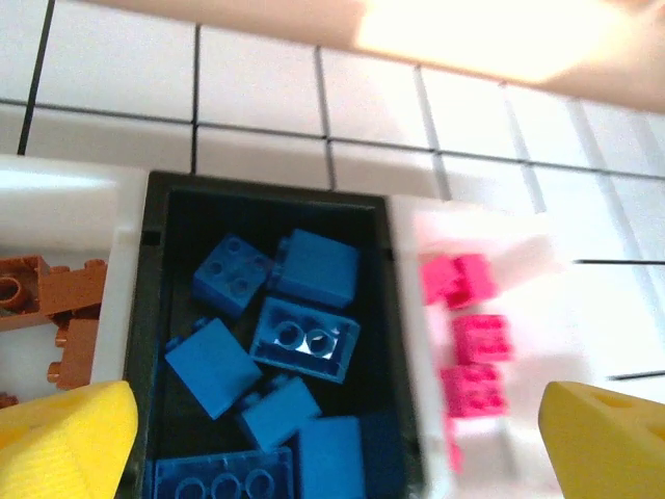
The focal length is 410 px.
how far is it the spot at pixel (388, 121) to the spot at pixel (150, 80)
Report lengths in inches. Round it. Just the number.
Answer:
7
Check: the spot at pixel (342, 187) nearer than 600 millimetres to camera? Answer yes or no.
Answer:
yes
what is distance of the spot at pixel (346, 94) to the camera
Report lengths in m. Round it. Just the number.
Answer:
0.35
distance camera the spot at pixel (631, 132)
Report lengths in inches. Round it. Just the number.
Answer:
18
